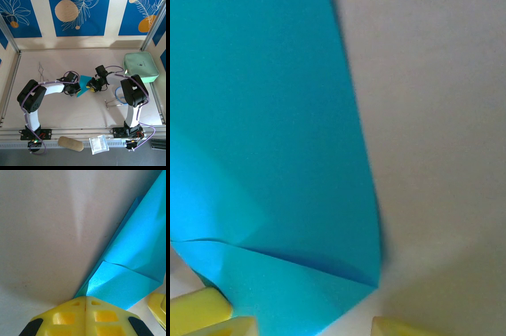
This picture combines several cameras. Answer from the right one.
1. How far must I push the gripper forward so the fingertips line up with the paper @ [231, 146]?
0.9 in
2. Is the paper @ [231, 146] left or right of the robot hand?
left
